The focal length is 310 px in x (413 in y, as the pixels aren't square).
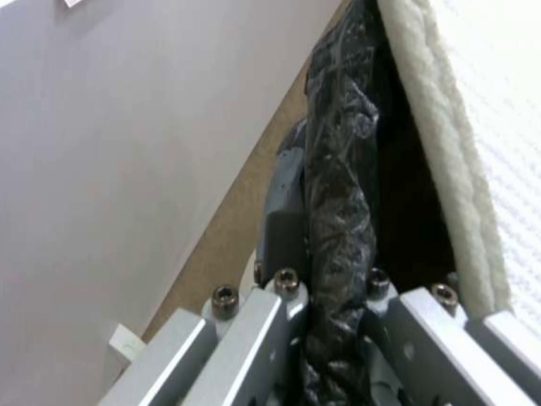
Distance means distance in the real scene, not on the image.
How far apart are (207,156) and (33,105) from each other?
0.29 m

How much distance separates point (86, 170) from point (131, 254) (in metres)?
0.13

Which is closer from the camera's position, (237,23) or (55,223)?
(55,223)

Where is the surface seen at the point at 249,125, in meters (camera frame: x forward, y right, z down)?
(0.647, -0.043, -0.121)

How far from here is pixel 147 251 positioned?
429mm

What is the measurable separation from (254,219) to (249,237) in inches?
1.37

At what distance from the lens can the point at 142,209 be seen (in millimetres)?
388

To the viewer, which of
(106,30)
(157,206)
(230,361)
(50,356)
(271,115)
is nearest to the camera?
(230,361)

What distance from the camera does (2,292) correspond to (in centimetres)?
24.7

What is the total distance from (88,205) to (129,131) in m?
0.07

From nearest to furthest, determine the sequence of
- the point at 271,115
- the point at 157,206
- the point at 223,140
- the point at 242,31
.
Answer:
the point at 157,206, the point at 242,31, the point at 223,140, the point at 271,115

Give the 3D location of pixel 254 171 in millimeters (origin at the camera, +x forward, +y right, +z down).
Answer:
(695, -36, -53)

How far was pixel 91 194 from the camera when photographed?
30.0 cm

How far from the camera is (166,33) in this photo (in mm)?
324

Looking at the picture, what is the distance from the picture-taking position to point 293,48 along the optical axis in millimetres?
758

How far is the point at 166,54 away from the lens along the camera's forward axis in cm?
33.4

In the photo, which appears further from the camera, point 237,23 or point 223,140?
point 223,140

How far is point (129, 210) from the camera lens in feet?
1.19

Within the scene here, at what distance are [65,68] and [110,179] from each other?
3.97 inches

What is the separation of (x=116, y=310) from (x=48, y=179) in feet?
0.64

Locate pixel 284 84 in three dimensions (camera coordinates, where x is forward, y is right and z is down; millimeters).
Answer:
(781, 36, -223)

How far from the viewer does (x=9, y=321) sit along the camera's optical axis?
26.3cm

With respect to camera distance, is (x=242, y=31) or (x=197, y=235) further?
(x=197, y=235)
